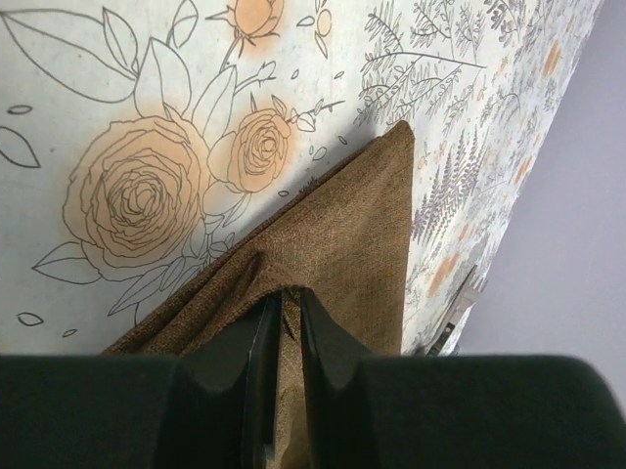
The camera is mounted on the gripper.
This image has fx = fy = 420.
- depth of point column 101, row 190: 8.9 centimeters.
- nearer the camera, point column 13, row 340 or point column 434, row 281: Point column 13, row 340.
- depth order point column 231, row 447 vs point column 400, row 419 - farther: Point column 231, row 447.
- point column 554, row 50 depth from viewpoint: 45.9 centimeters.
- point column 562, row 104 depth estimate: 70.9 centimeters.
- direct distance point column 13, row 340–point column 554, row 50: 53.9 centimeters.
